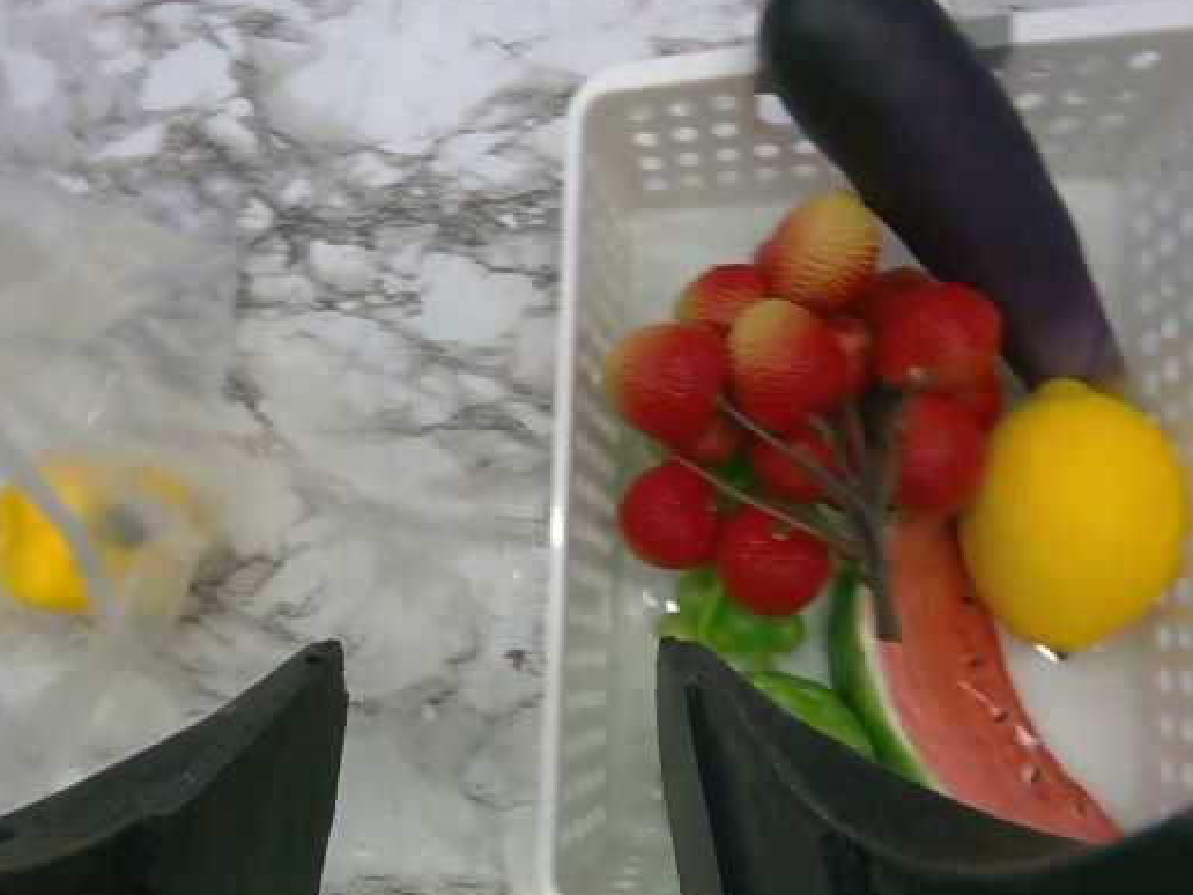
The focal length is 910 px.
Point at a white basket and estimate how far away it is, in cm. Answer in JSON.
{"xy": [687, 160], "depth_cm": 35.4}
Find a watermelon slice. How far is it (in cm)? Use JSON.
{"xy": [935, 701], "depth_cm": 31.0}
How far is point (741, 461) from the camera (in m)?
0.31
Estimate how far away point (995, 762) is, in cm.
30.9
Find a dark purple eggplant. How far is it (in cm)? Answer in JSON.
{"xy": [872, 68], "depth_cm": 25.9}
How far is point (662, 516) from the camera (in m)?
0.30
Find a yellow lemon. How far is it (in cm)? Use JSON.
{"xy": [1073, 528], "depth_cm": 27.6}
